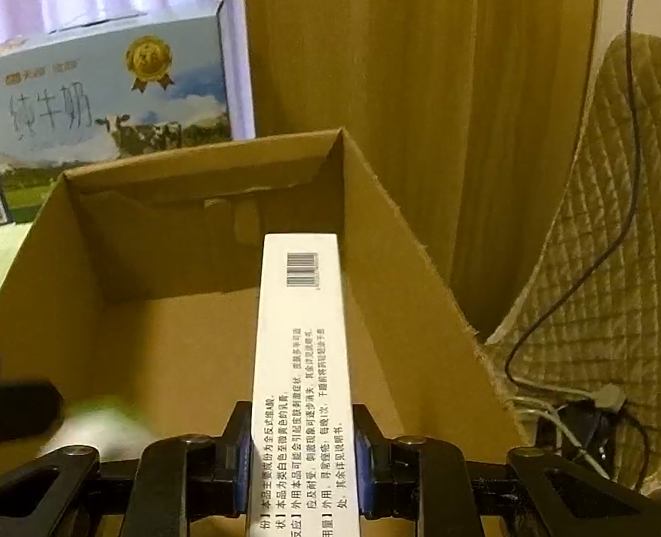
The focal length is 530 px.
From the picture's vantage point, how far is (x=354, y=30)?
63.0 centimetres

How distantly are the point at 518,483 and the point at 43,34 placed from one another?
608mm

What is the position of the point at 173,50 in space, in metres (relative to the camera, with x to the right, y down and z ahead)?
(-0.150, -0.214, 0.475)

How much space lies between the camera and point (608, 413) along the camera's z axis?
616 mm

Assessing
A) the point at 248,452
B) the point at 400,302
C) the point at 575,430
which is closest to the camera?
the point at 248,452

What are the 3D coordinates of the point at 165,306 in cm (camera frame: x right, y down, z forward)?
(-13.6, 3.1, 42.5)

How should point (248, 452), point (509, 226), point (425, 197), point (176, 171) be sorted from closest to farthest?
point (248, 452)
point (176, 171)
point (425, 197)
point (509, 226)

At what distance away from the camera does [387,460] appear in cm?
10.1

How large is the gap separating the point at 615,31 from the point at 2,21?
4.825ft

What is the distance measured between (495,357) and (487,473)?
0.774 meters

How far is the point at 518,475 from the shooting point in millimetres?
82

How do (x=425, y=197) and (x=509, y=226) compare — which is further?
(x=509, y=226)

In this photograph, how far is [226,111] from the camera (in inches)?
20.48

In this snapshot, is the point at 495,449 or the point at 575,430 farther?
the point at 575,430

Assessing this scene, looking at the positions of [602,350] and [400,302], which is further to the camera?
[602,350]

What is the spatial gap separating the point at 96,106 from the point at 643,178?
62.0cm

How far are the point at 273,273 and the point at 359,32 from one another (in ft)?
1.831

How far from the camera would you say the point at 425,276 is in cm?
24.6

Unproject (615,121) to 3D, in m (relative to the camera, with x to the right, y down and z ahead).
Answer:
(0.365, -0.189, 0.595)

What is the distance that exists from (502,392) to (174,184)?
11.14 inches

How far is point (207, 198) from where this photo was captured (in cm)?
38.8

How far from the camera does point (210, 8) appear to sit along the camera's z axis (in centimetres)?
49.5

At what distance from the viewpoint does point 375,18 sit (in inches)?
24.65
